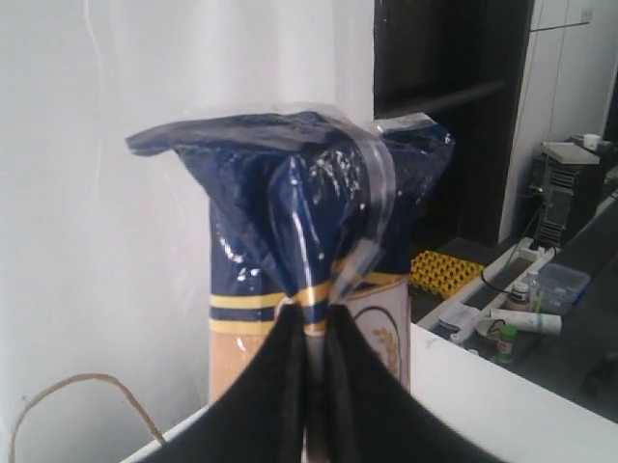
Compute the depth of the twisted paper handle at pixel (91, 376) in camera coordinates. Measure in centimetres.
61.9 centimetres.
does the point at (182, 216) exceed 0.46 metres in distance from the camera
Yes.
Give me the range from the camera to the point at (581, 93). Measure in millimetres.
2875 millimetres.
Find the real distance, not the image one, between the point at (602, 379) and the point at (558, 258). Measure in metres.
0.936 metres.
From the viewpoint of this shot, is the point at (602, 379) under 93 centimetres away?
No.
